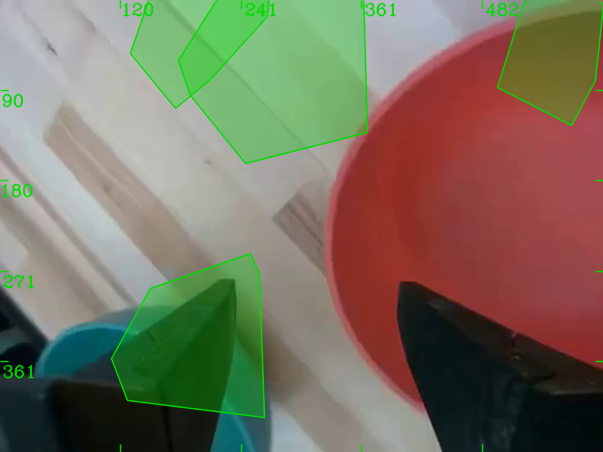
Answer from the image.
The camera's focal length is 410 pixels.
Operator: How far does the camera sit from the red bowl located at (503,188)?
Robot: 17.3 centimeters
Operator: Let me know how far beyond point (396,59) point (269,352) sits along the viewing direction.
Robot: 6.7 centimeters
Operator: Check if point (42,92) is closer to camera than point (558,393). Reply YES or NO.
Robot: NO
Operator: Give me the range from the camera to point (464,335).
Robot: 7.6 centimeters
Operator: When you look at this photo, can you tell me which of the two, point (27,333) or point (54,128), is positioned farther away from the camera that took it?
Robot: point (27,333)
